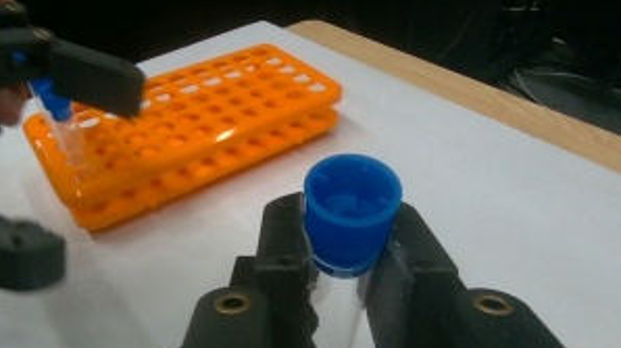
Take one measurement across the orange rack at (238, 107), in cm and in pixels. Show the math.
Physical span ≈ 24.0 cm
Edges: (48, 178), (337, 86)
Span in the image = √((337 − 48)² + (178 − 86)²) = 303 px
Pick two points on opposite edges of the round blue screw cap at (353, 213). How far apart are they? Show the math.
Physical span ≈ 2.2 cm
Edges: (353, 155), (353, 274)
Span in the image = 274 − 155 = 119 px
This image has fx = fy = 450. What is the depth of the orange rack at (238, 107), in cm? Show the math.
Depth = focal length × physical span ÷ span in the image = 450 × 24.0 ÷ 303 = 35.6 cm
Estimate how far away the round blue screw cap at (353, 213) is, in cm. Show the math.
Depth = focal length × physical span ÷ span in the image = 450 × 2.2 ÷ 119 = 8.3 cm
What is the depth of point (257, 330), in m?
0.06
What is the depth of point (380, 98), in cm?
47.1
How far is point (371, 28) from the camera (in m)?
1.64
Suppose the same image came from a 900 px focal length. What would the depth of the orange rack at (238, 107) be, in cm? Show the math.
Depth = focal length × physical span ÷ span in the image = 900 × 24.0 ÷ 303 = 71.3 cm
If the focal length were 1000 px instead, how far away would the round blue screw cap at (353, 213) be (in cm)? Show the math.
Depth = focal length × physical span ÷ span in the image = 1000 × 2.2 ÷ 119 = 18.5 cm
